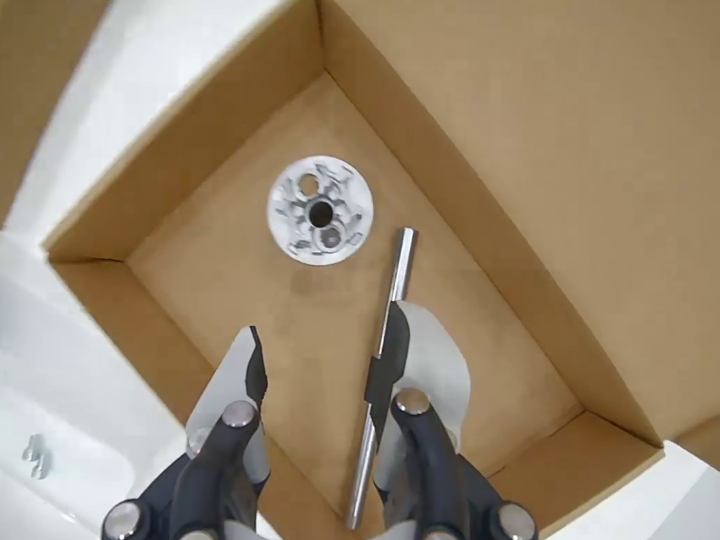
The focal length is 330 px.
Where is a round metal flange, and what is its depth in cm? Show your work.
Pixel: (319, 208)
Edges: (320, 155), (320, 265)
Size in pixels = 265 - 155 = 110 px
True size: about 5.9 cm
Depth = focal length * true size / size in pixels = 330 * 5.9 / 110 = 17.7 cm
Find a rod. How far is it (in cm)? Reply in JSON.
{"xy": [404, 244], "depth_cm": 21.8}
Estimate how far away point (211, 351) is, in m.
0.255
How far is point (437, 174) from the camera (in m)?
0.195
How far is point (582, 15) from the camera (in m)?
0.137
